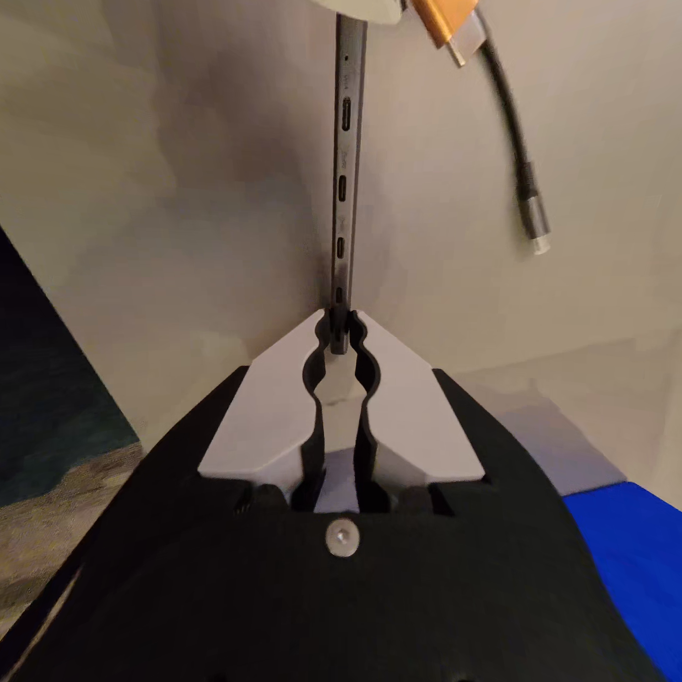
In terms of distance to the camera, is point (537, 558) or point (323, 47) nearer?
point (537, 558)

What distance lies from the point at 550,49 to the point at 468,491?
0.193m

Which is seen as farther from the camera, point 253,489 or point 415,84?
point 415,84

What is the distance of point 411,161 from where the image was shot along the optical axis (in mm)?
140

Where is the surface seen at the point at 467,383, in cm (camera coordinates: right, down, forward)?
(8.2, 2.8, 18.4)

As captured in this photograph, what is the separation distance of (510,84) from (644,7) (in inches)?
2.61

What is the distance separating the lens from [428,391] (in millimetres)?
86

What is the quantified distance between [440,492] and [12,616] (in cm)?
204.4

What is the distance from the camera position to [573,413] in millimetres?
201

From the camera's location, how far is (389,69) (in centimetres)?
12.7

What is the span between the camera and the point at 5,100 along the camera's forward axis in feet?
0.378

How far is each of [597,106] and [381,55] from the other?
0.110m

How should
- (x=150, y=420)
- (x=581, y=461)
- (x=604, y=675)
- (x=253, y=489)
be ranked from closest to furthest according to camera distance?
1. (x=604, y=675)
2. (x=253, y=489)
3. (x=150, y=420)
4. (x=581, y=461)

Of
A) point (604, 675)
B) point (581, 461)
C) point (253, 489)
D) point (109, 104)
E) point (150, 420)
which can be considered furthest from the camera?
point (581, 461)

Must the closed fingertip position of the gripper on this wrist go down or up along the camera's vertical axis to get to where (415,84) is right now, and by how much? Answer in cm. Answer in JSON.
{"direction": "up", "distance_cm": 10.1}

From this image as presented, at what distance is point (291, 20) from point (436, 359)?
17.4 cm

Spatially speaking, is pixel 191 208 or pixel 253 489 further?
pixel 191 208

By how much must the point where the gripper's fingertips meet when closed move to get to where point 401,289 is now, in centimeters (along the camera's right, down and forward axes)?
(3.3, -1.4, 0.7)

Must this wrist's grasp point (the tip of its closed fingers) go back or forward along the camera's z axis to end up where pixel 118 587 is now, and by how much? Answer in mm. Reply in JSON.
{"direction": "back", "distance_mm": 106}

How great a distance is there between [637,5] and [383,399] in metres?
0.213

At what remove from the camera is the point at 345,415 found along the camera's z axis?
0.596ft

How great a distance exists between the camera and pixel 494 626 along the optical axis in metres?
0.041

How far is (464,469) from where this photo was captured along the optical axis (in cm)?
6.5

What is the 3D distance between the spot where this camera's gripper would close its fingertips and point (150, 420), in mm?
129

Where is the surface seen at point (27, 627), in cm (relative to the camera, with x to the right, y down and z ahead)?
(-43.7, 39.9, 39.9)

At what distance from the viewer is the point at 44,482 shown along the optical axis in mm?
241

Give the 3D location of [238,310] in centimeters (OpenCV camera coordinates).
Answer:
(-5.5, -1.6, 15.3)
